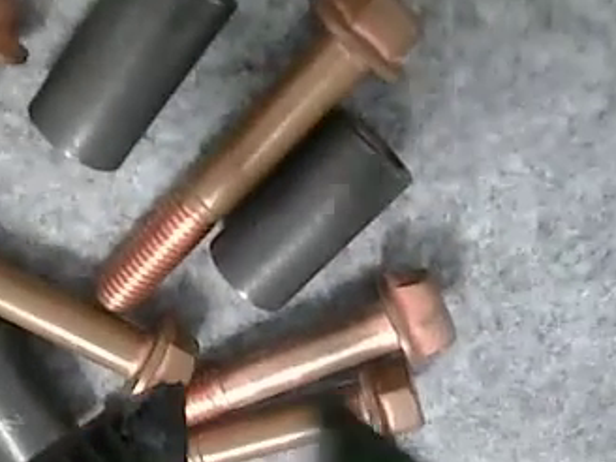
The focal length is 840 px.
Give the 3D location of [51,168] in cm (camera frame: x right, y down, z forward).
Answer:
(-4.6, -1.1, 15.1)

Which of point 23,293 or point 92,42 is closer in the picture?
point 92,42

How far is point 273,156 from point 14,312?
2.19 inches

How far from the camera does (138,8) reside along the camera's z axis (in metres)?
0.12

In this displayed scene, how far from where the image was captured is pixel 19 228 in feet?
0.51

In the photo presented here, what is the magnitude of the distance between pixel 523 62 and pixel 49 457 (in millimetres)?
101

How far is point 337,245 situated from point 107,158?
41 millimetres

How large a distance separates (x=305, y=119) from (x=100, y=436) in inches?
2.37

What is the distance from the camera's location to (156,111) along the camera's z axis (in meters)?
0.14

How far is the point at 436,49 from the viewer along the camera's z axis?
14.8 cm

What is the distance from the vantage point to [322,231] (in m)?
0.14

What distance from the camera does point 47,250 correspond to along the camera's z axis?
0.517 feet

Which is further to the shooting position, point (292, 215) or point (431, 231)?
point (431, 231)

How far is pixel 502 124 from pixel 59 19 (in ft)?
0.26

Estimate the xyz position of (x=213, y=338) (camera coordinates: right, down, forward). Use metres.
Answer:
(-0.019, 0.022, 0.169)

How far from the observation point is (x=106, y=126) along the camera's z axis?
13.2 centimetres

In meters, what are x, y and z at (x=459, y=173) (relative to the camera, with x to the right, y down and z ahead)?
(0.028, -0.010, 0.159)

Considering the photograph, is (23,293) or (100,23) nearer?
(100,23)

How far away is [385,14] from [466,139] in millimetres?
35

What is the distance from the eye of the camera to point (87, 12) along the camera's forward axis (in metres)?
0.14

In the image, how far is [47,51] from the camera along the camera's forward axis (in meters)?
0.14
